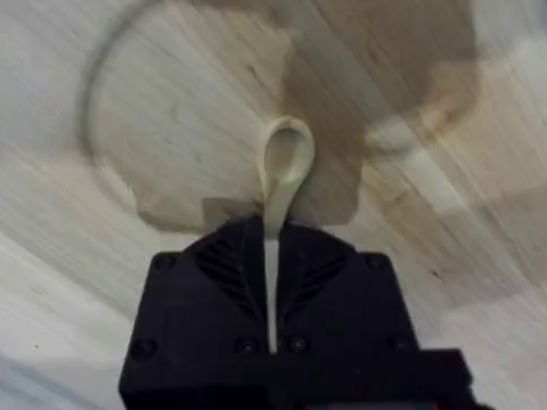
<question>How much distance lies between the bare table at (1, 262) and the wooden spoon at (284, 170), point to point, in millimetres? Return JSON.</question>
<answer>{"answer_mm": 157}</answer>
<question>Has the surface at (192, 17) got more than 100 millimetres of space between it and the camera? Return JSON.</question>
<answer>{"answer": true}</answer>
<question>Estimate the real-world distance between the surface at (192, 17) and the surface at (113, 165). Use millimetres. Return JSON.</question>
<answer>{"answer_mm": 76}</answer>
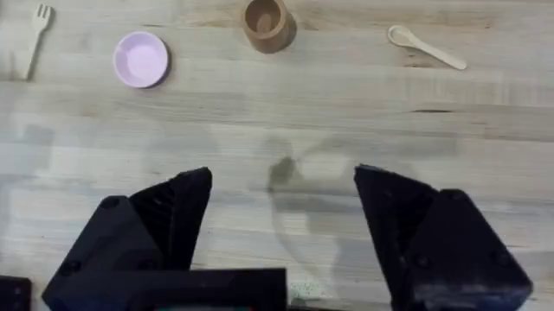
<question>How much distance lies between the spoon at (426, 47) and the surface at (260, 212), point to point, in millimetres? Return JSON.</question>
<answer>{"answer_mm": 313}</answer>
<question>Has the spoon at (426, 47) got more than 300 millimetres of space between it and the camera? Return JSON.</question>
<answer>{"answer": true}</answer>
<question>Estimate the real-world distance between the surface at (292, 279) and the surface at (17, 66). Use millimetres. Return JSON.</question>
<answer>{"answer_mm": 506}</answer>
